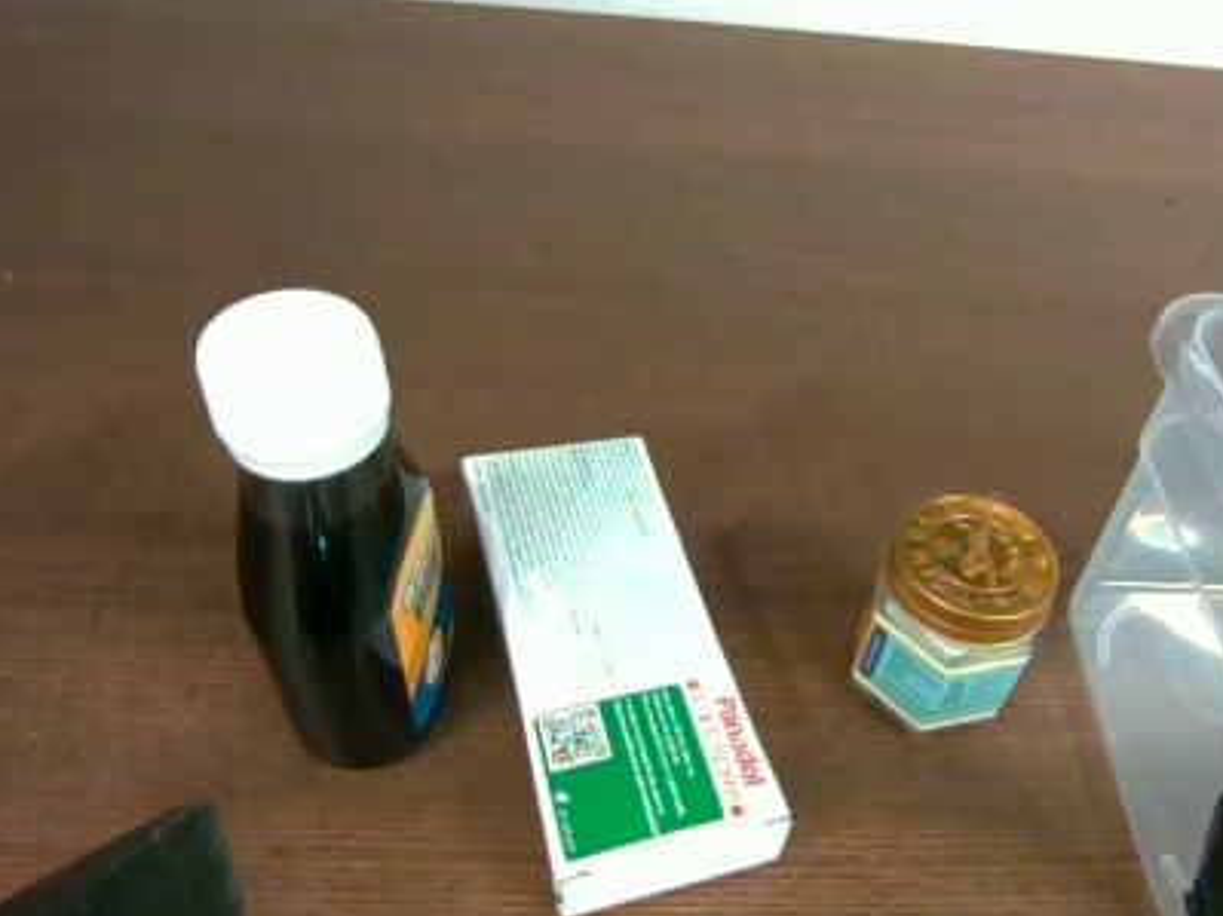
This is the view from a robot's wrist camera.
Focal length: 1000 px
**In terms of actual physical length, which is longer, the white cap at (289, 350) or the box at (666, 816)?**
The box

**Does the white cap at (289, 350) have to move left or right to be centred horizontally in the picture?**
Right

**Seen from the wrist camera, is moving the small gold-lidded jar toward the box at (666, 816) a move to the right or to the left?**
Left

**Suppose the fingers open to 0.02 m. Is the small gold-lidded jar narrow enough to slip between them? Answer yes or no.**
No

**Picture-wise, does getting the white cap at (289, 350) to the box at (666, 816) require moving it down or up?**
Down

